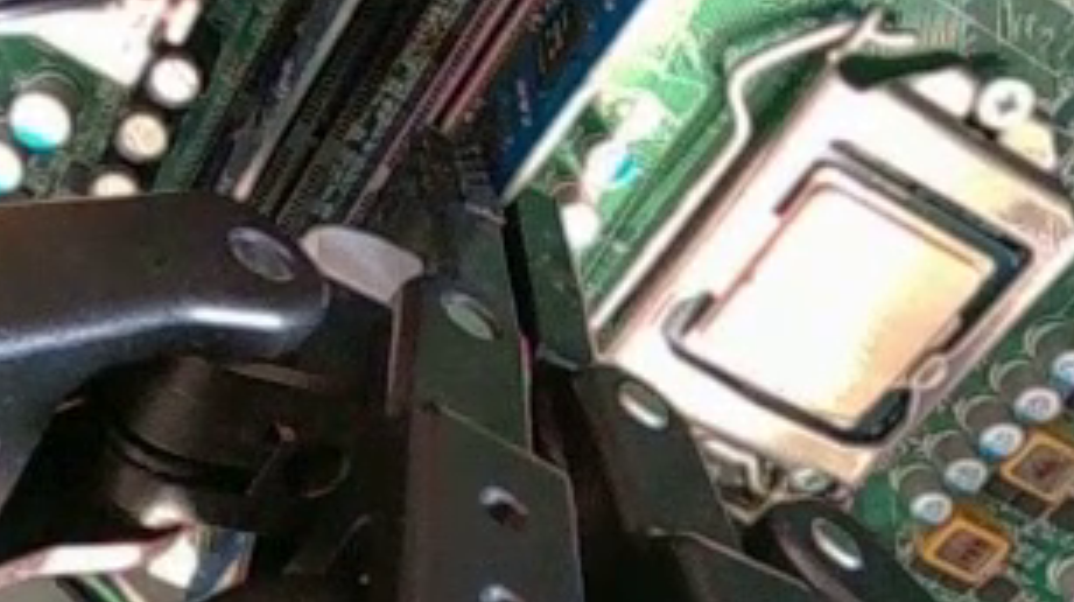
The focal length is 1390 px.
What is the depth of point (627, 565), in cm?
10.9
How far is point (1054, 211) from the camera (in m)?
0.185
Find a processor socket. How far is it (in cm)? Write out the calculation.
Position in the image: (848, 267)
Opposite edges: (721, 439), (960, 124)
Size in the image = √((960 − 721)² + (439 − 124)²) = 395 px
True size ≈ 5.6 cm
Depth = focal length × true size / size in the image = 1390 × 5.6 / 395 = 19.7 cm
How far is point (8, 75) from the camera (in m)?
0.181
